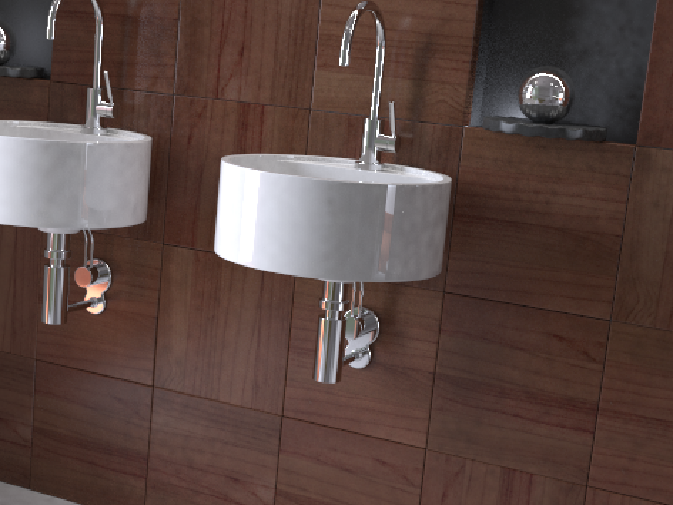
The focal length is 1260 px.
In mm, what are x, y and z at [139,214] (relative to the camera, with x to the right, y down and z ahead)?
(-394, -75, 2501)

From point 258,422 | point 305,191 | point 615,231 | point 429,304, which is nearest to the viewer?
point 305,191

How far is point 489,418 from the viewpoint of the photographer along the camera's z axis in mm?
2446

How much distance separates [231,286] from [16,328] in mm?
582

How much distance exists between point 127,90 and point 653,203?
43.7 inches

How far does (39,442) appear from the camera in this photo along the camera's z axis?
9.47 feet

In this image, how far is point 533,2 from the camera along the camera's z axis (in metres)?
2.44

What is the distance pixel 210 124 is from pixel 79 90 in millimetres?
334

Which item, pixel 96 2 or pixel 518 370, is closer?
pixel 518 370

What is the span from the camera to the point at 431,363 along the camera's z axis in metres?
2.48

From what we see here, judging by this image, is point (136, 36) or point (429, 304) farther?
point (136, 36)

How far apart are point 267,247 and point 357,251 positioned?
0.15 meters

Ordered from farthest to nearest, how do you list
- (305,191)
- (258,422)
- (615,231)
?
1. (258,422)
2. (615,231)
3. (305,191)

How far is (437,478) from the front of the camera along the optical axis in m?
2.50

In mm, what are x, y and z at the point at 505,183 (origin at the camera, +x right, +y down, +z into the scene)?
(312, -128, 2382)

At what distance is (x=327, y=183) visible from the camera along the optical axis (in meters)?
2.08

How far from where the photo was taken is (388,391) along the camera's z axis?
2.52m

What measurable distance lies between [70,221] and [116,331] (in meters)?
0.46

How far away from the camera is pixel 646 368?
2.32 m

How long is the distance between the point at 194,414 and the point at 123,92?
71 centimetres

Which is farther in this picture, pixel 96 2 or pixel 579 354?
pixel 96 2

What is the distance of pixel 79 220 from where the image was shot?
7.79 feet

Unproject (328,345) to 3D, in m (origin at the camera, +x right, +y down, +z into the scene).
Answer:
(-0.02, 0.17, 2.36)
